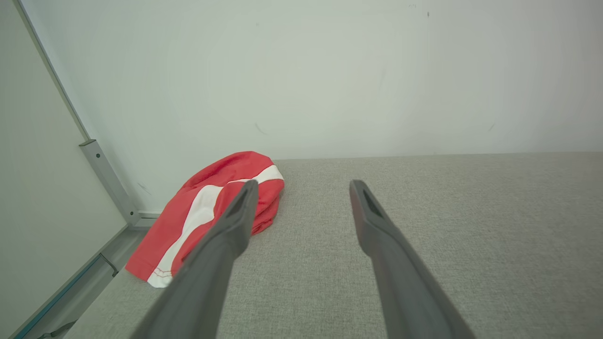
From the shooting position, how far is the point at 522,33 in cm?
41.9

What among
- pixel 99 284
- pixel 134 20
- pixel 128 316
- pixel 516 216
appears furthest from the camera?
pixel 99 284

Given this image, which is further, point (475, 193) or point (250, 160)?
point (250, 160)

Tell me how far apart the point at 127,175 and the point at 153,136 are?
0.638ft

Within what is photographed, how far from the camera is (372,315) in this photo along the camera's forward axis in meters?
0.172

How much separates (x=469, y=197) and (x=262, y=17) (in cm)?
48.4

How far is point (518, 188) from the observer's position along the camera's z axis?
27.9 centimetres

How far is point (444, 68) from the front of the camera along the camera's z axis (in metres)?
0.466

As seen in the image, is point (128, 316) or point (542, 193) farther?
point (542, 193)

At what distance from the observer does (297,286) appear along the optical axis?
20.1cm

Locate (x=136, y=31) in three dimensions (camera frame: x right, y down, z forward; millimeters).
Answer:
(-375, -302, 503)

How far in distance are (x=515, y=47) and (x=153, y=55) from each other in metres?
0.779

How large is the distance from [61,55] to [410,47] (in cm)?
83.7

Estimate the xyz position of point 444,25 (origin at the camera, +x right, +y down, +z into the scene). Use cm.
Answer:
(27.7, -26.9, 43.1)

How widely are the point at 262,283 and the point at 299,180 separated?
173 mm

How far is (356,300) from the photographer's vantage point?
18.3cm

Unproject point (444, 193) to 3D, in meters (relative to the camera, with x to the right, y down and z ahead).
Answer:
(0.179, 0.038, 0.283)

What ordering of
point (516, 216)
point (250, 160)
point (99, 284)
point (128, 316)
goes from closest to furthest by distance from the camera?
point (128, 316) < point (516, 216) < point (250, 160) < point (99, 284)

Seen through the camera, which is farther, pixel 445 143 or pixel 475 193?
pixel 445 143

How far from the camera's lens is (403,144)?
1.808 ft

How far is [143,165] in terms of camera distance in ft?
2.239

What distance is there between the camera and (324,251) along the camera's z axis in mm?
227
